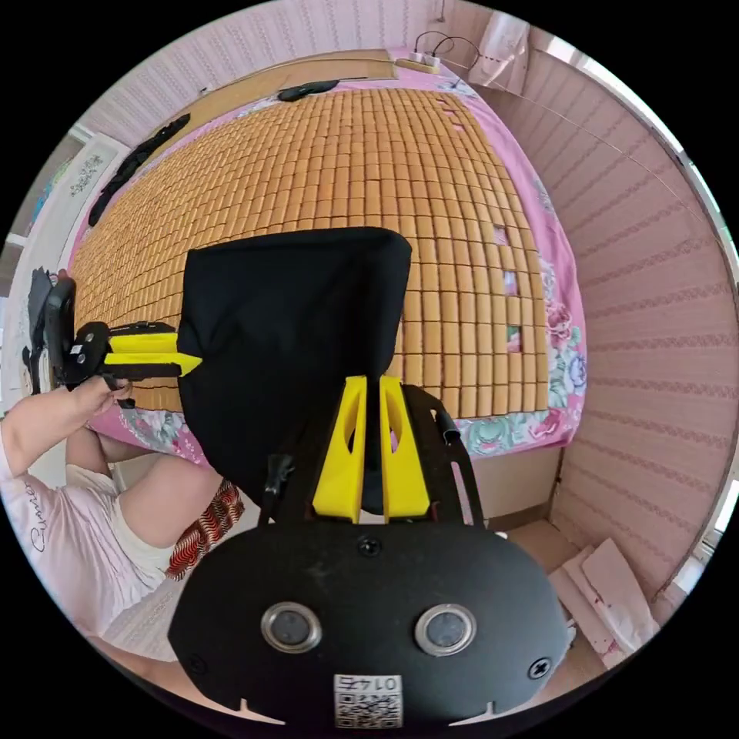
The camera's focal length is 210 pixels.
does the spot at pixel 258,306 sit further than 10 in away from the lens
(yes/no)
no
camera to the spot at pixel 419,474 distance pls
Measure in inches. Digits only.
2.7
Could you work out the distance between the spot at pixel 355,185 and the spot at pixel 423,209? Measure in inches. Digits only.
4.1
The spot at pixel 355,185 and the spot at pixel 293,557: which of them is farther from the lens?
spot at pixel 355,185
What depth would a depth sensor at the camera report for the spot at pixel 399,509? Measure in inches. Digits only.
2.3
Hey, which is nearer the camera, the spot at pixel 423,209 or the spot at pixel 322,529?
spot at pixel 322,529
Any idea how far the spot at pixel 399,509 is from the spot at pixel 293,557? Measure in inches. Digits only.
1.3
